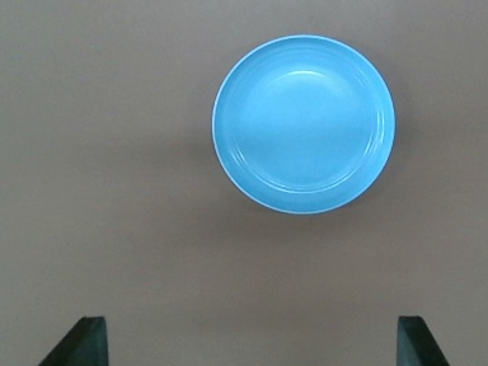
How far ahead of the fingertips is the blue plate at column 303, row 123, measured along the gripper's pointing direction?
Approx. 39.1 centimeters.

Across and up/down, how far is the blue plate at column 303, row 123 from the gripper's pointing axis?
It's 3.0 centimeters right and 4.8 centimeters up in the gripper's frame.

